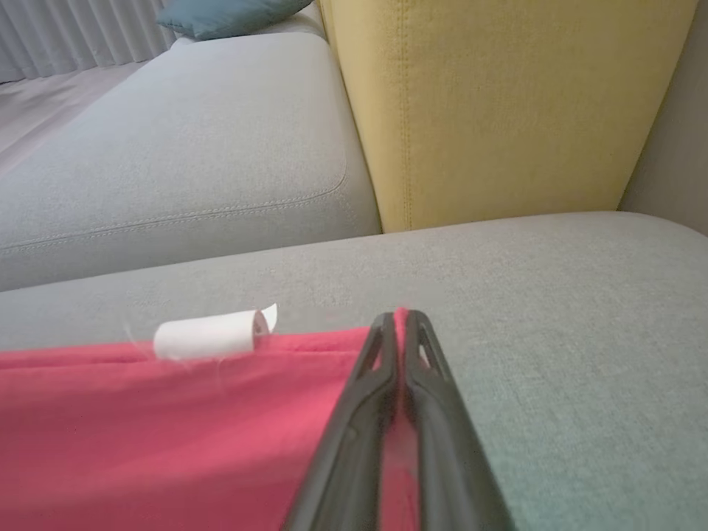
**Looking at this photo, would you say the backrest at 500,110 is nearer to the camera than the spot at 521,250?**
nope

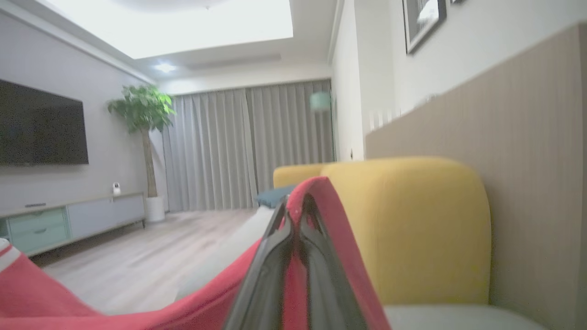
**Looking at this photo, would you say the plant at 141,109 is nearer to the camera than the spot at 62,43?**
nope

